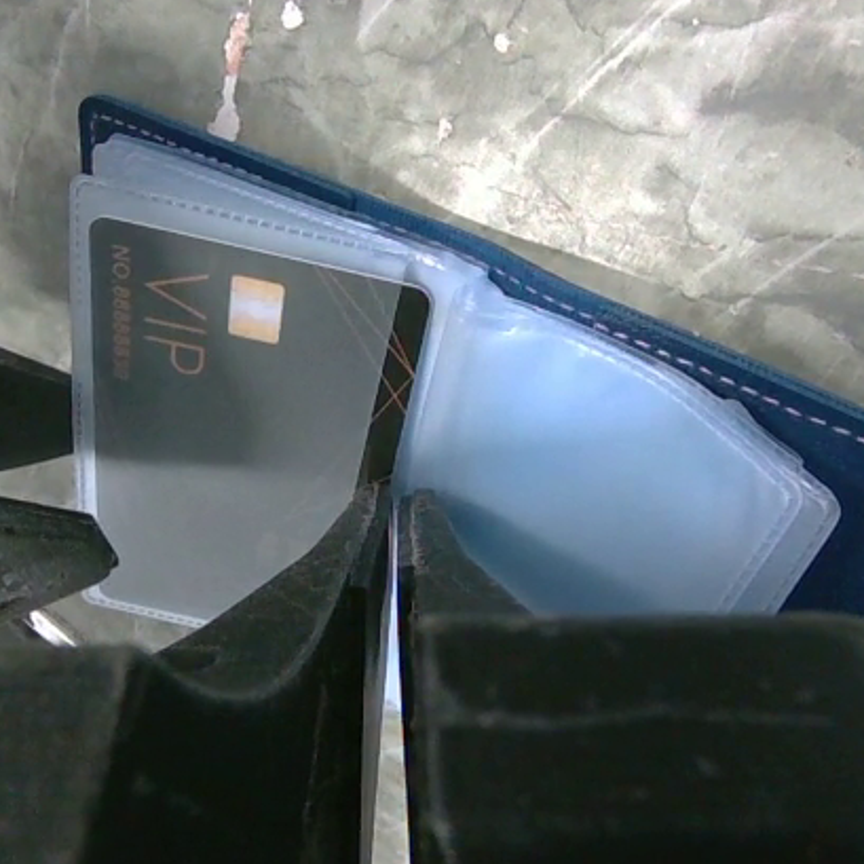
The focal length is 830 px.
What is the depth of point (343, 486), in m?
0.151
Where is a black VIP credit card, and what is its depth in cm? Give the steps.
Position in the image: (252, 370)
Endpoints: (95, 405), (390, 472)
Span in the image = √((390 - 95)² + (472 - 405)²) = 303 px
Actual span ≈ 5.4 cm
Distance from the camera = focal length · actual span / span in the image = 830 · 5.4 / 303 = 14.8 cm
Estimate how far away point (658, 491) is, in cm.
12.4
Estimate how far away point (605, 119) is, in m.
0.111
